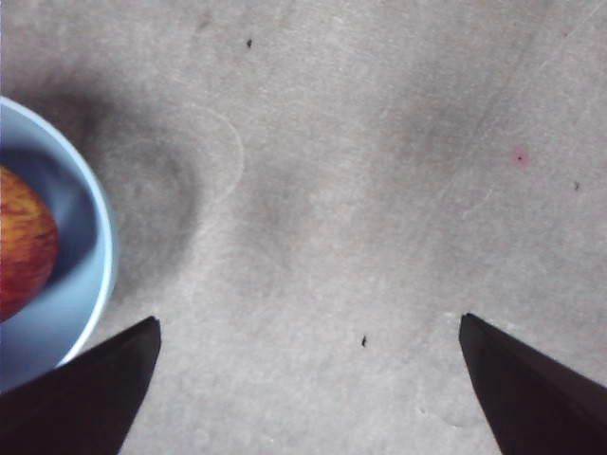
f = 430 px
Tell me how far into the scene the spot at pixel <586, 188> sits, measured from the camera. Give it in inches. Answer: 9.6 inches
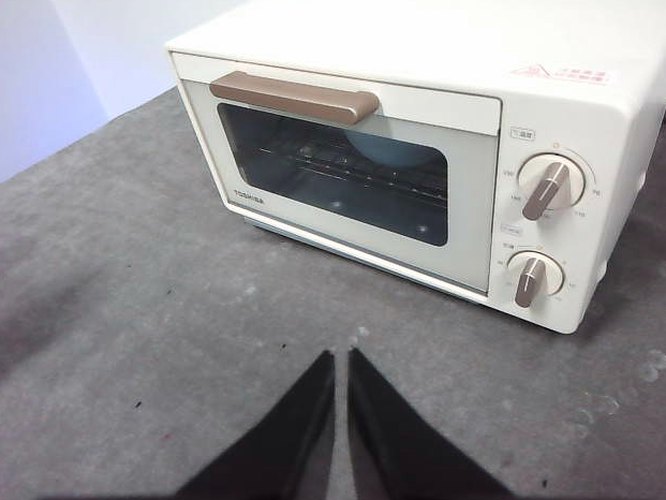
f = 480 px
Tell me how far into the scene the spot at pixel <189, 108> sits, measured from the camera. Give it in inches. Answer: 17.3 inches
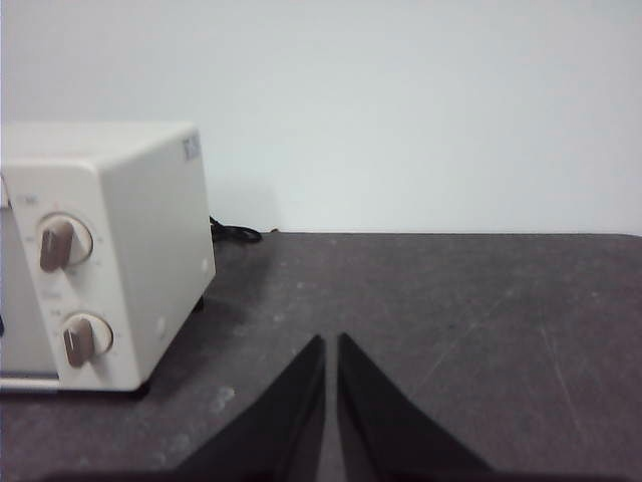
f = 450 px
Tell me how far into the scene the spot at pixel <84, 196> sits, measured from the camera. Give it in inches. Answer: 11.4 inches
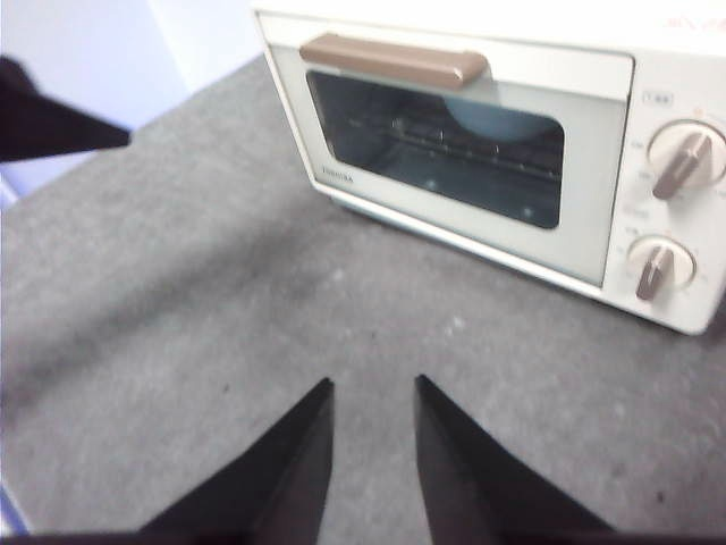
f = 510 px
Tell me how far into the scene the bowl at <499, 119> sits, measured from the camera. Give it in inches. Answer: 12.7 inches
